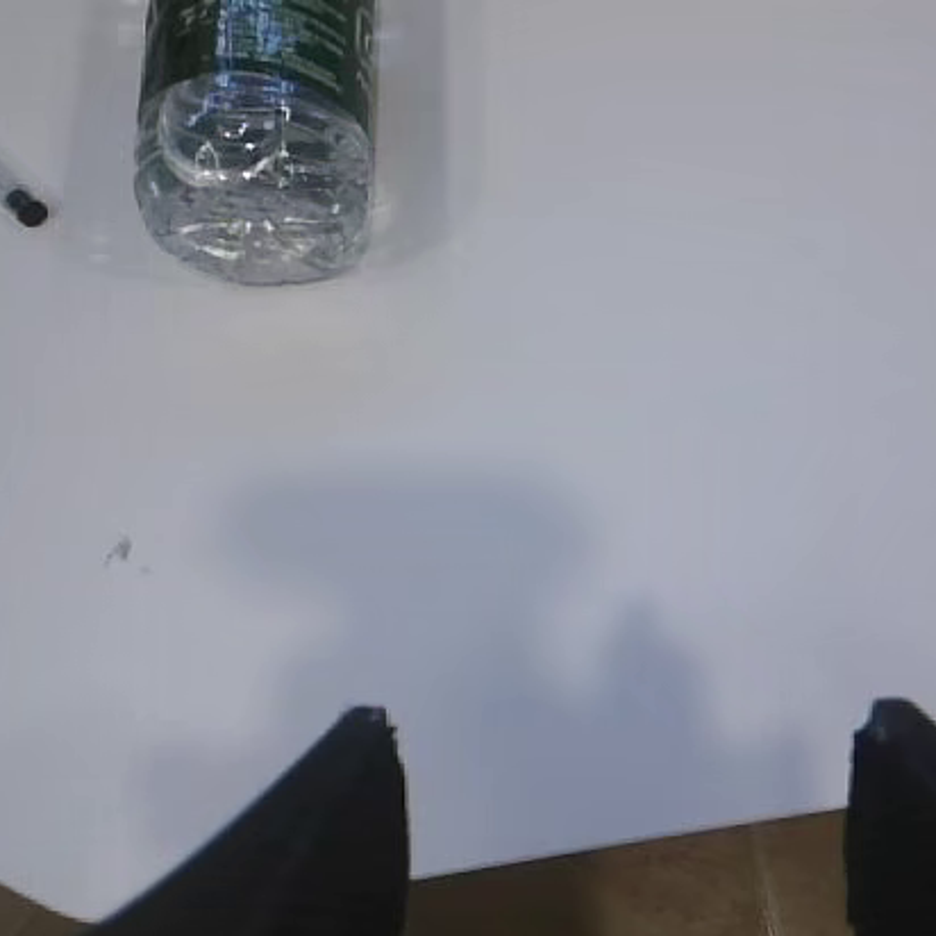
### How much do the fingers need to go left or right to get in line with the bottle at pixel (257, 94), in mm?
Best guess: 88 mm to the left.

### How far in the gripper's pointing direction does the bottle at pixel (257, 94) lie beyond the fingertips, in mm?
Estimated 205 mm.

